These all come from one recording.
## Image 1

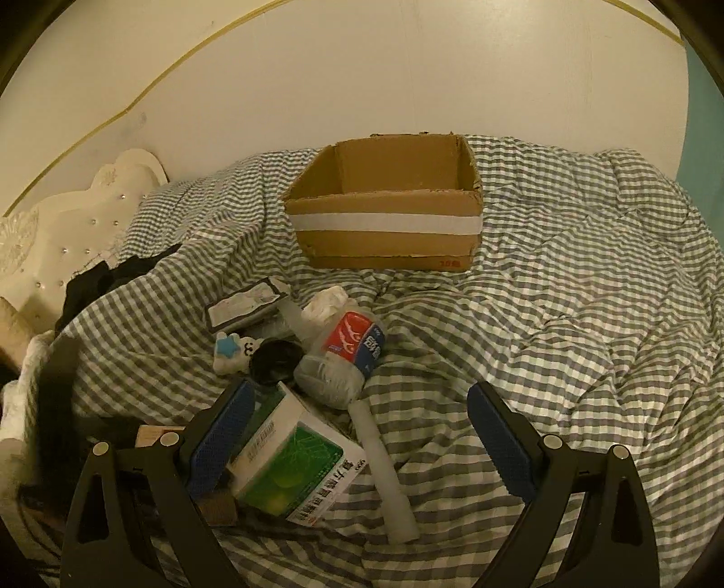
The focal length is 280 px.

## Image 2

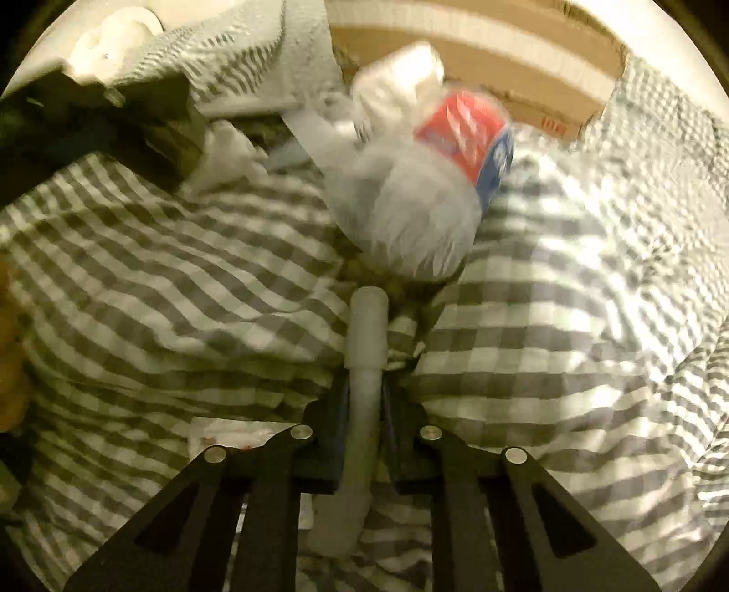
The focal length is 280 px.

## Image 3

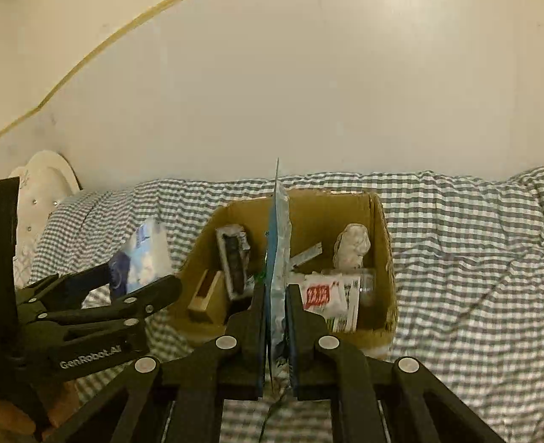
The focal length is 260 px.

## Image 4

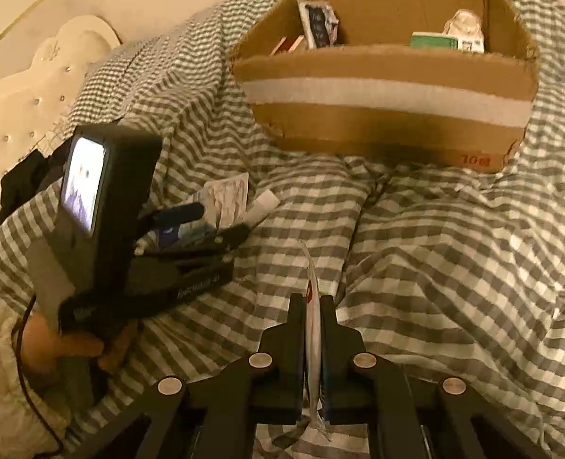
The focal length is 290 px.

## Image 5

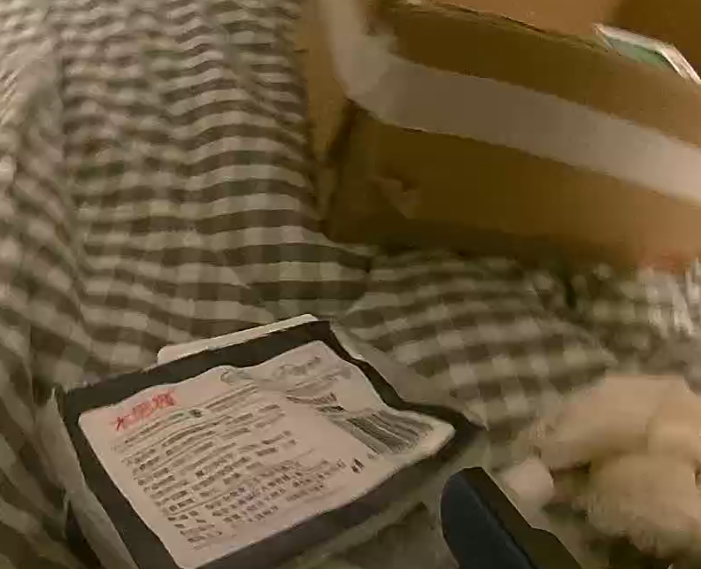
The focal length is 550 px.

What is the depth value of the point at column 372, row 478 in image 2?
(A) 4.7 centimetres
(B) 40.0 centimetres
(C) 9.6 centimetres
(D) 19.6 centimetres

C

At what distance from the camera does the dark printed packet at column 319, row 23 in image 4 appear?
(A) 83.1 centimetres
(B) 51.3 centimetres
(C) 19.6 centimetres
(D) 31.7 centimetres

D

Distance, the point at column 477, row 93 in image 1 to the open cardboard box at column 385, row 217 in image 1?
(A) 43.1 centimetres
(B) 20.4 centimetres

A

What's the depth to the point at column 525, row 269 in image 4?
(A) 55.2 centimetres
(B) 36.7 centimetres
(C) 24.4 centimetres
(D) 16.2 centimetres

D

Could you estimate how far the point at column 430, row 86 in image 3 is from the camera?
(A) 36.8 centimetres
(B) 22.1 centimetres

A

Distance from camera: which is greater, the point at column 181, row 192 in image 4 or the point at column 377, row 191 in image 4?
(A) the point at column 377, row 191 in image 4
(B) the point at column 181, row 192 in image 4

B

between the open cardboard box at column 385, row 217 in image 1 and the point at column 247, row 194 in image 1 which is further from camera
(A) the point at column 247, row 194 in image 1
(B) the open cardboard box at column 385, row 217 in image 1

A

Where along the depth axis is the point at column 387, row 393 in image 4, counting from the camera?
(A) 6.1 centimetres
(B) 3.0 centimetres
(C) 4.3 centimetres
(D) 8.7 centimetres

A

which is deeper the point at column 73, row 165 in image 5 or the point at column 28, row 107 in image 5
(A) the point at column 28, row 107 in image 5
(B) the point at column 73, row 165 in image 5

B

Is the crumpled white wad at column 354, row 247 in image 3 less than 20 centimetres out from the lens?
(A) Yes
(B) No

B

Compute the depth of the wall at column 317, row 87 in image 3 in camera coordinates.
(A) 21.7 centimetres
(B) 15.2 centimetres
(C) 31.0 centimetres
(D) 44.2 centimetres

D

